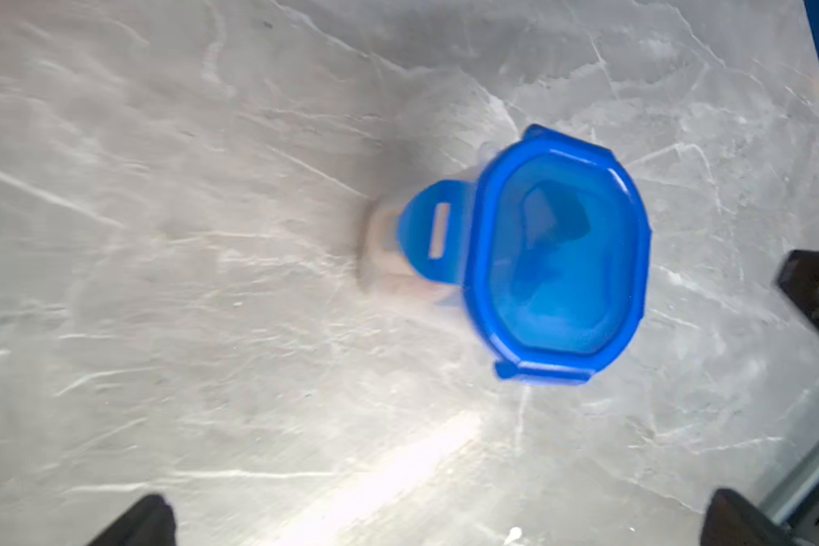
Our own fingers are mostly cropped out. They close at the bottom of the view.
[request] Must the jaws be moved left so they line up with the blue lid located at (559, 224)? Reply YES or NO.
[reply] NO
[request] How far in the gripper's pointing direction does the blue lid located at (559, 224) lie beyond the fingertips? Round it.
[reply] About 5 inches along the axis.
